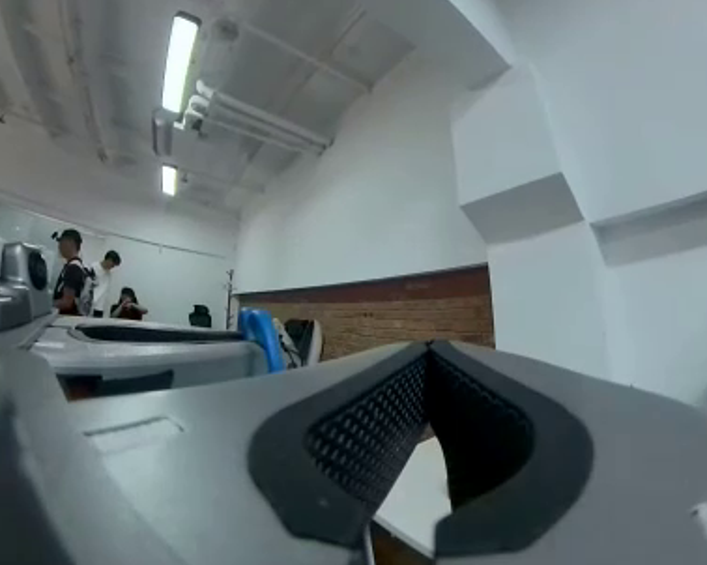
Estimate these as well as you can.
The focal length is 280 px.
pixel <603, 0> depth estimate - 0.46 m
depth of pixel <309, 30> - 1.58 m
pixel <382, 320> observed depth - 1.89 m
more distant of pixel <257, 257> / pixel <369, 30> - pixel <257, 257>
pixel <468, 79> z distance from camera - 0.87 m
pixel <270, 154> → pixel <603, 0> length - 3.74 m
